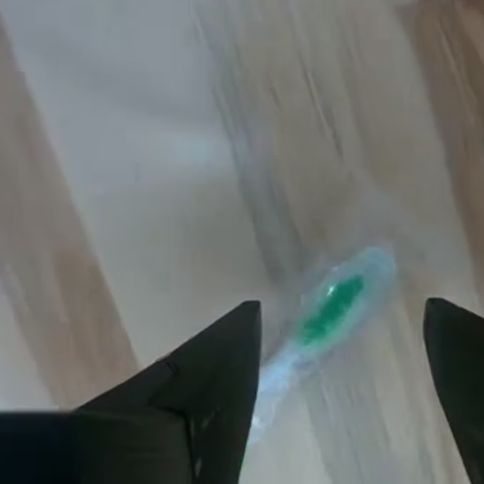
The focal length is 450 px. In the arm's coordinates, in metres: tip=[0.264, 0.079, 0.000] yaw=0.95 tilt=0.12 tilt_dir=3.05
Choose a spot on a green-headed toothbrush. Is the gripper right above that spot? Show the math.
Green-headed toothbrush: pixel (332, 306)
Going straight down, the gripper lands at: (347, 296)
Offset right in the picture ≈ -0.004 m
Offset up in the picture ≈ -0.003 m
Picture right, in the arm's axes = (cos(yaw), sin(yaw)) = (cos(0.95), sin(0.95)) = (0.582, 0.813)
Picture up, in the arm's axes = (-sin(yaw), cos(yaw)) = (-0.813, 0.582)
Move = offset right × picture right + offset up × picture up = -0.004 × (0.582, 0.813) + (-0.003) × (-0.813, 0.582) = (0.000, -0.005) m
Target = tip + move = (0.264, 0.079) + (0.000, -0.005) = (0.264, 0.074) m
Distance to move = √(0.000² + (-0.005)²) = 0.005 m
Lined up (within 0.02 m)? 0.005 < 0.02, so yes
